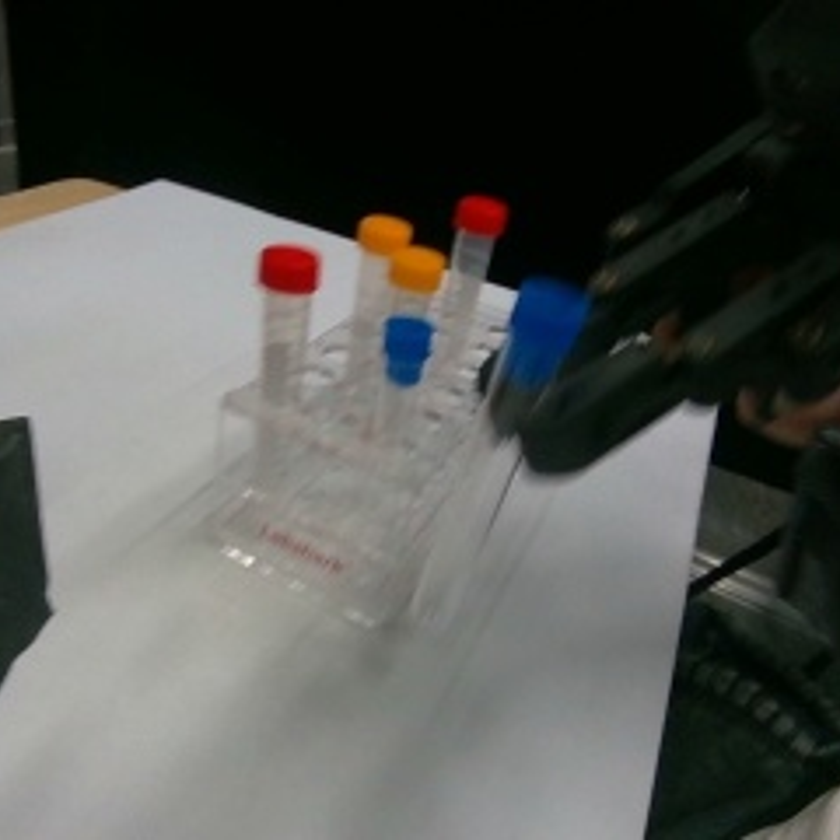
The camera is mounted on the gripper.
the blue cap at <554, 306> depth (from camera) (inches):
6.7
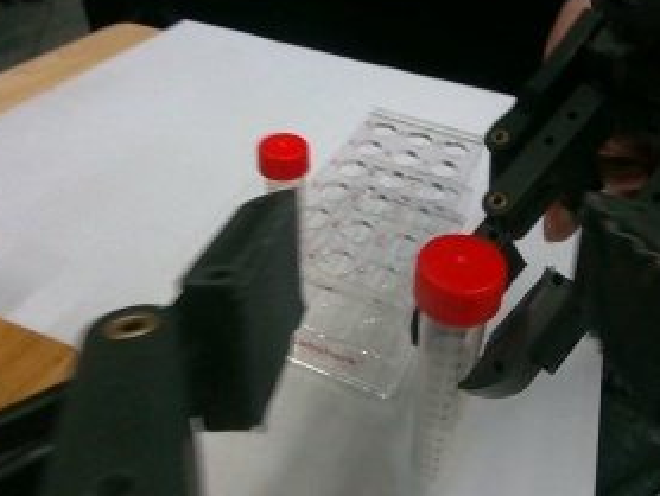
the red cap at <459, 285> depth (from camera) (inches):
4.7
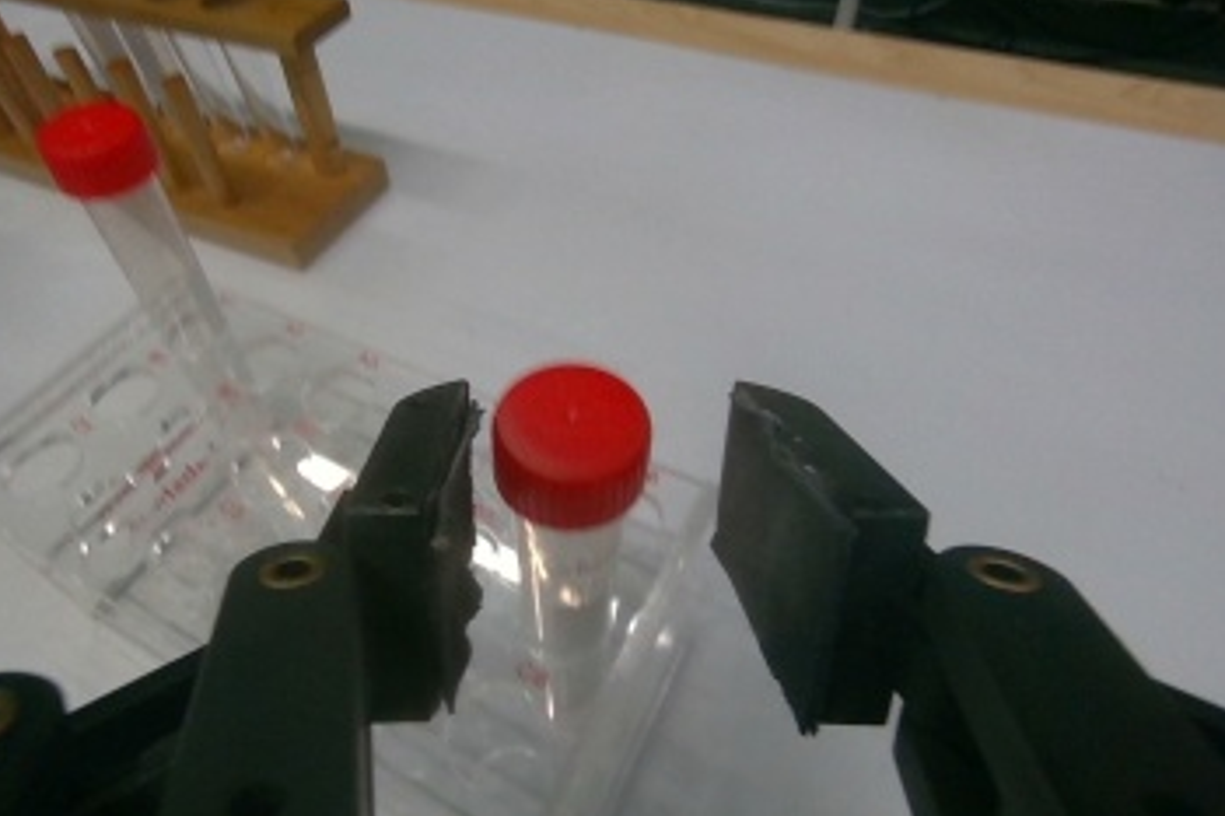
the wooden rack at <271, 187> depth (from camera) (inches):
13.1
